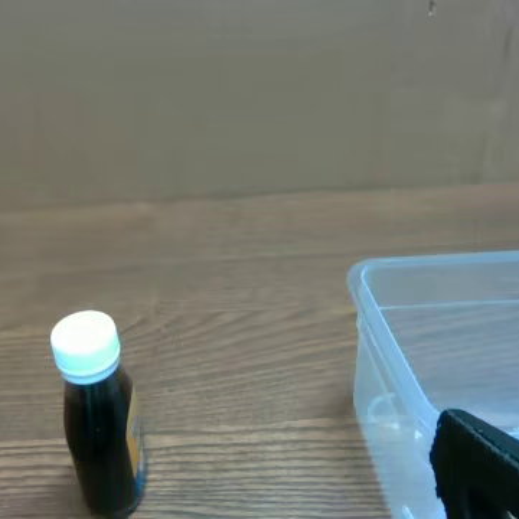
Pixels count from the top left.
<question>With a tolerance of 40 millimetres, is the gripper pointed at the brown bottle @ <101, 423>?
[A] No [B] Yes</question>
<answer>[A] No</answer>
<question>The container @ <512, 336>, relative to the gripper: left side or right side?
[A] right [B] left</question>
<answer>[A] right</answer>
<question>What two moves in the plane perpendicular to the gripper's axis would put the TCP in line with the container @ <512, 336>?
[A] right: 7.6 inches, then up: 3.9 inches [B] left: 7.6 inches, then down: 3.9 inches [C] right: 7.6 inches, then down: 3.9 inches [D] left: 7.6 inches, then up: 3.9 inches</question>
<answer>[C] right: 7.6 inches, then down: 3.9 inches</answer>
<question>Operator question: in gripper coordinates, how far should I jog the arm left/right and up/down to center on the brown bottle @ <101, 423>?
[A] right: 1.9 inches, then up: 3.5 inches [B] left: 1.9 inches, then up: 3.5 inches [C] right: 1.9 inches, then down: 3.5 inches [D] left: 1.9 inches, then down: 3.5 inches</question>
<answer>[D] left: 1.9 inches, then down: 3.5 inches</answer>
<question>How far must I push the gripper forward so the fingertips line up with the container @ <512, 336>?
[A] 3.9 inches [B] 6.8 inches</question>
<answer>[B] 6.8 inches</answer>
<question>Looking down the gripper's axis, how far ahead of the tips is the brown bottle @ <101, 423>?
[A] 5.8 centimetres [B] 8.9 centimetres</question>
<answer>[B] 8.9 centimetres</answer>
